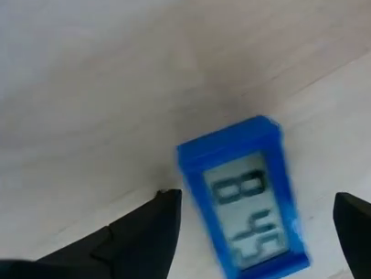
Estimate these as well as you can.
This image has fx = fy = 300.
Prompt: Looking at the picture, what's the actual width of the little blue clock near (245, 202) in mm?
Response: 34 mm

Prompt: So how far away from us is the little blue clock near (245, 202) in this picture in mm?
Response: 109 mm

